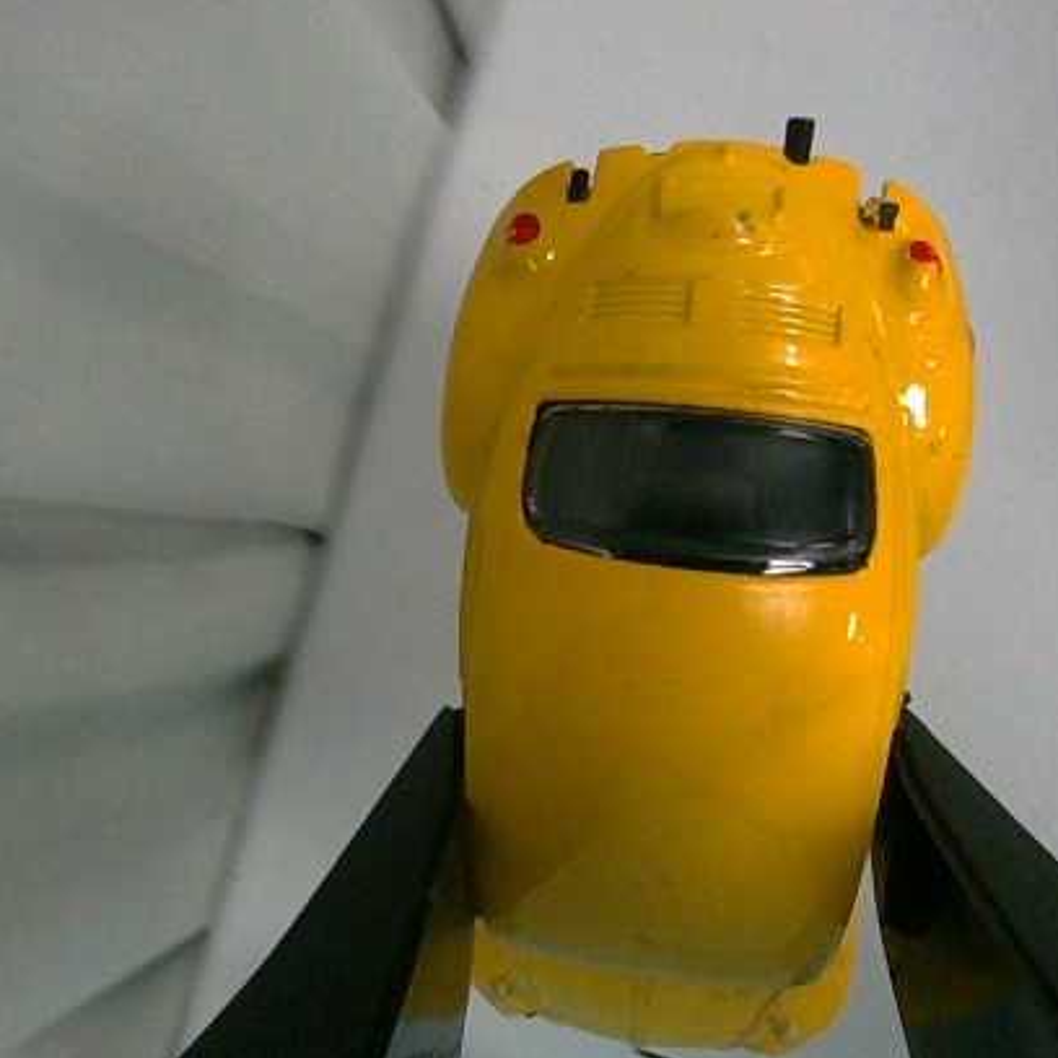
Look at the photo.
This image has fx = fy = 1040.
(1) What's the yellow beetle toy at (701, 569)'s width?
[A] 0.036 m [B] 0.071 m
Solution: A
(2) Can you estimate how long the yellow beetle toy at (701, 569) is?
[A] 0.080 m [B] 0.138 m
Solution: A
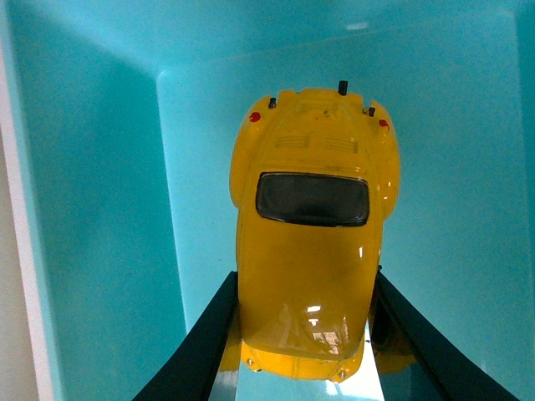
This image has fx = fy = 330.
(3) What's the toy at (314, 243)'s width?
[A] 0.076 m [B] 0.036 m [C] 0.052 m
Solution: B
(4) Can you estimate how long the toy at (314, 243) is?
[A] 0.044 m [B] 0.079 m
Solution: B
